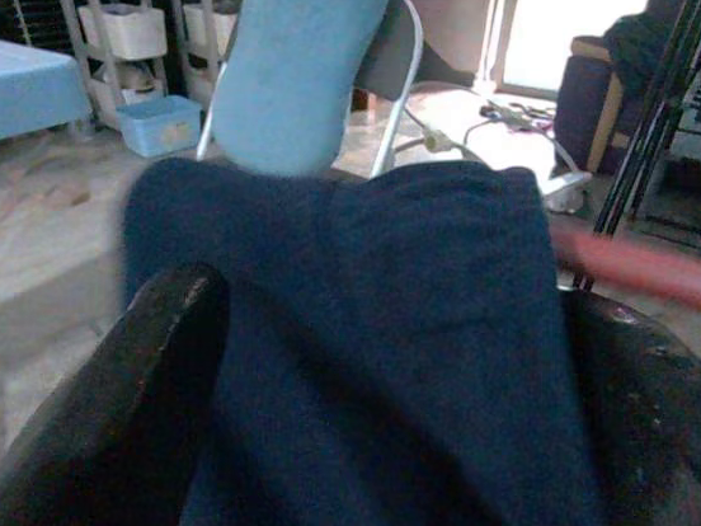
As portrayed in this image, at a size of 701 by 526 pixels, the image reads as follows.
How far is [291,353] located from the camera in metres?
0.10

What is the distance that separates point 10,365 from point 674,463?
4.212 ft

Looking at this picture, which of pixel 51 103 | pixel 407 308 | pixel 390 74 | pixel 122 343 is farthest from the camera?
pixel 390 74

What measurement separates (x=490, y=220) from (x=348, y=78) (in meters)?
0.82

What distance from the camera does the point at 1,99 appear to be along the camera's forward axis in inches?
13.55

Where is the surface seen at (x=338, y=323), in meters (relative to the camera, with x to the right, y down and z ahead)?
(-0.002, 0.011, 0.098)

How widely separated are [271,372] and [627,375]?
0.06 metres

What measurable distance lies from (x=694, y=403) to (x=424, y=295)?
0.04 m

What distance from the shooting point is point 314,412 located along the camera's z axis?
0.10 meters

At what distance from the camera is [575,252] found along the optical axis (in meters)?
0.09

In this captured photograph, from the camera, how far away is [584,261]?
0.305 ft

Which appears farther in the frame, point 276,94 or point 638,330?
point 276,94

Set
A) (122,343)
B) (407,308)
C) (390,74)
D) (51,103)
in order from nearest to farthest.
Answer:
(122,343), (407,308), (51,103), (390,74)

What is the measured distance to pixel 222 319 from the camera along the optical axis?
9.2 cm

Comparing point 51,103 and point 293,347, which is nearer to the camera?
point 293,347

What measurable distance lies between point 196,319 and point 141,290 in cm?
1.2

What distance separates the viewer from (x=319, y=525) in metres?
0.10

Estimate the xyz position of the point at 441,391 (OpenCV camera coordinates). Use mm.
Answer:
(15, 22, 87)

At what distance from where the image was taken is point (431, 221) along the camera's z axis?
92 mm

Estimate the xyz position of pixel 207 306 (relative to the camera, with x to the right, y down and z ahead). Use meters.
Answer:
(-0.024, 0.007, 0.085)

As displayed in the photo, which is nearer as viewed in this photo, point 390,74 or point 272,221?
point 272,221

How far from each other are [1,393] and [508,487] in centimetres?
120.2

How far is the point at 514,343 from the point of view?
83mm
